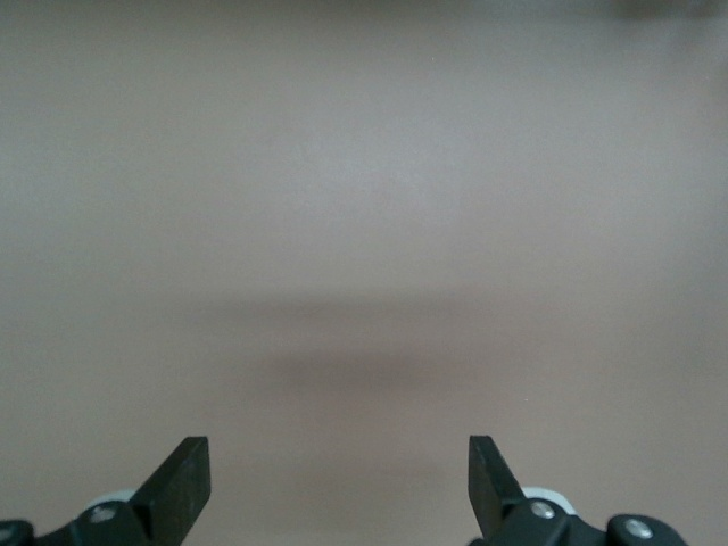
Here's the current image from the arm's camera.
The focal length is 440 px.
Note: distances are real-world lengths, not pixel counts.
[request] Tell me the distance between point (157, 137) and point (606, 167).
[reply] 54.9 cm.
[request] Camera-to-point (221, 381) range?
[reply] 56.7 cm.
[request] What is the distance between the camera and point (298, 362)?
[reply] 56.7 cm.
